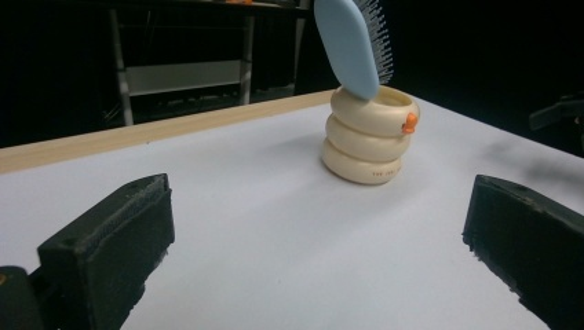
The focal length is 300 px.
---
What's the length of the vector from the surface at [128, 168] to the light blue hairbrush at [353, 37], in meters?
0.265 metres
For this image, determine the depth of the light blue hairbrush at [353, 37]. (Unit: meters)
0.260 metres
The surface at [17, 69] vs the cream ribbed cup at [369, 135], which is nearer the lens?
The cream ribbed cup at [369, 135]
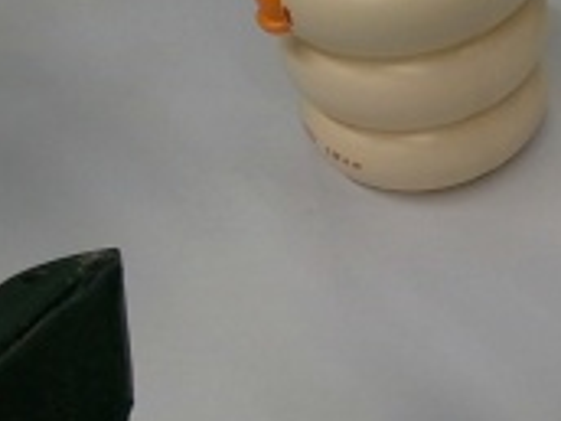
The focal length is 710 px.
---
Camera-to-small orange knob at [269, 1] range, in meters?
0.233 metres
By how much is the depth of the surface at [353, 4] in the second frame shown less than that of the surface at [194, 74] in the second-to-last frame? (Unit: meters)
1.477 metres
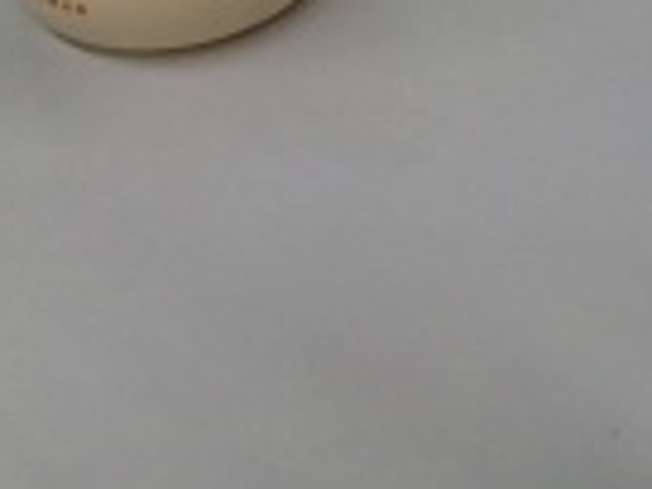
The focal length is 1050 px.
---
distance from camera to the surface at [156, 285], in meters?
0.240 metres
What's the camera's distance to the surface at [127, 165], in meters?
0.270 metres
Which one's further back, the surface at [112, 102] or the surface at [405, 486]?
The surface at [112, 102]
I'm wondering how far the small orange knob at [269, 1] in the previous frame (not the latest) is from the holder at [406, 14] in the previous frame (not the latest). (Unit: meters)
0.046 metres
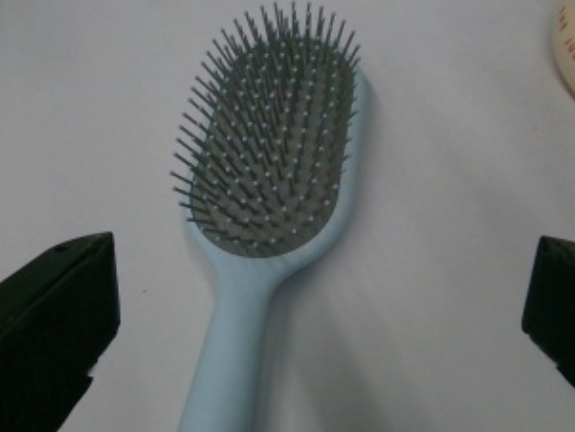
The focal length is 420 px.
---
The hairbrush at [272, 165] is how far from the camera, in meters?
0.163 metres
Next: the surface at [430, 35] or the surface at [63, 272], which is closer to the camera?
The surface at [63, 272]
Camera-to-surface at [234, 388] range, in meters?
0.142 metres
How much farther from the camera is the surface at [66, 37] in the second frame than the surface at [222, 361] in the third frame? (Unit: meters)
0.203 metres
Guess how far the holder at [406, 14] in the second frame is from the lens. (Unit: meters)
0.215 metres
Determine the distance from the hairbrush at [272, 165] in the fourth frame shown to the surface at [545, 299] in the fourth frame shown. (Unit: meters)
0.108 metres
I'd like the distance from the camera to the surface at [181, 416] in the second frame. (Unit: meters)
0.245 metres
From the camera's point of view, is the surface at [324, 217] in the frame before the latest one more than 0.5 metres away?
No
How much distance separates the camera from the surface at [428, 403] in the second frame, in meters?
0.220 metres
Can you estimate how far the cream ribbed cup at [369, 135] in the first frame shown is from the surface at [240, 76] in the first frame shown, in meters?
1.703 metres
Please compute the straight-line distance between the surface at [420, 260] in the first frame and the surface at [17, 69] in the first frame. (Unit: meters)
1.423 metres
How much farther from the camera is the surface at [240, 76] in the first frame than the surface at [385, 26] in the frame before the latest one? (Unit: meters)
1.588 metres
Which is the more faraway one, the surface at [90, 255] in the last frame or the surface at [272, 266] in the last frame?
The surface at [272, 266] in the last frame
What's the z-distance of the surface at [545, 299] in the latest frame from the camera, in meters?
0.076 metres
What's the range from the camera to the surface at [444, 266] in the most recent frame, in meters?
0.166 metres
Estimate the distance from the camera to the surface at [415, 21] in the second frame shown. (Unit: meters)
0.216 metres
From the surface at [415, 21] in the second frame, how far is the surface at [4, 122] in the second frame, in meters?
0.245 metres
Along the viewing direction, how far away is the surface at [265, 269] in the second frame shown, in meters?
0.276 metres
